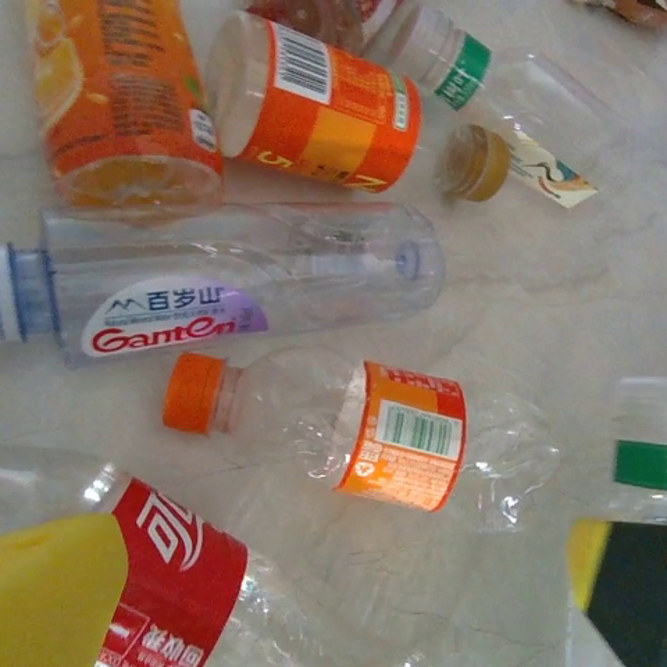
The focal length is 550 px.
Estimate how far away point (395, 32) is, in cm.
28.9
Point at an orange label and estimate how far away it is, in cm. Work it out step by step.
Location: (407, 457)
Edge pixels: (393, 501), (422, 376)
Apparent span = sqrt((422 - 393)**2 + (501 - 376)**2) = 128 px
True span ~ 5.0 cm
Distance = focal length * true span / apparent span = 550 * 5.0 / 128 = 21.5 cm
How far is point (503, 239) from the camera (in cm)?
34.5
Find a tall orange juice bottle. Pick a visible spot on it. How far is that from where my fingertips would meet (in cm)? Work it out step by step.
Where the fingertips would meet: at (396, 541), depth ~ 9.3 cm
Tall orange juice bottle: at (127, 124), depth ~ 17.8 cm
Ahead = object depth - fingertip depth = 17.8 - 9.3 = 8.5 cm
Right of the fingertips ~ -8.8 cm
Down from the fingertips ~ -10.4 cm
Distance = sqrt(ahead**2 + right**2 + down**2) = sqrt(8.5**2 + (-8.8)**2 + (-10.4)**2) = 16.1 cm
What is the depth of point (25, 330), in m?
0.17
